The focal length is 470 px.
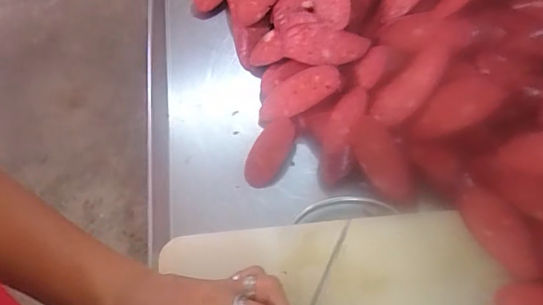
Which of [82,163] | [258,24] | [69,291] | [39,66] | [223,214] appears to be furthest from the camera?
[39,66]

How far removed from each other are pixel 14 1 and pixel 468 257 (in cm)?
188.8

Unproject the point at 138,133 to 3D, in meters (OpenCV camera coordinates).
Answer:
(-0.385, -0.055, 1.377)

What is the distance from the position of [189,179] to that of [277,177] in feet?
0.27

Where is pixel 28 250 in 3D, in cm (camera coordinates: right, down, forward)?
(-16.0, 6.5, 31.1)

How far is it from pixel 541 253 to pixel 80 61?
5.055ft

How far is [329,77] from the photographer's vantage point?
0.44 m

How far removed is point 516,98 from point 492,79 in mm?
24

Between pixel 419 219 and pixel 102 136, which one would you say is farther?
pixel 102 136

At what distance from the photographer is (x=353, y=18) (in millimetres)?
449

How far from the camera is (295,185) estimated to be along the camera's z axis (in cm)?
42.8

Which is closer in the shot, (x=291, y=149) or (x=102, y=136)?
(x=291, y=149)

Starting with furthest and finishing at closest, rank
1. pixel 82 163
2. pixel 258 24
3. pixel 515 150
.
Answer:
pixel 82 163 → pixel 258 24 → pixel 515 150

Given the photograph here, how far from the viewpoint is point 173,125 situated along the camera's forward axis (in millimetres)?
464

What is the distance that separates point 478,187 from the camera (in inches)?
15.22

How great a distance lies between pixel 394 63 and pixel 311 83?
0.251 ft

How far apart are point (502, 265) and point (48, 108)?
1.46 metres

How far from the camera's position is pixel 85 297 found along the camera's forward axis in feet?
1.01

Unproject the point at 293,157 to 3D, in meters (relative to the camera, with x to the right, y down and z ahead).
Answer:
(0.021, 0.005, 0.437)

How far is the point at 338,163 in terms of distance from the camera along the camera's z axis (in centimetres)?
41.9

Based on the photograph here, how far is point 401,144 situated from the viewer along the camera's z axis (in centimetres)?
40.3

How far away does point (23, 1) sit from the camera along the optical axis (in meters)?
1.75
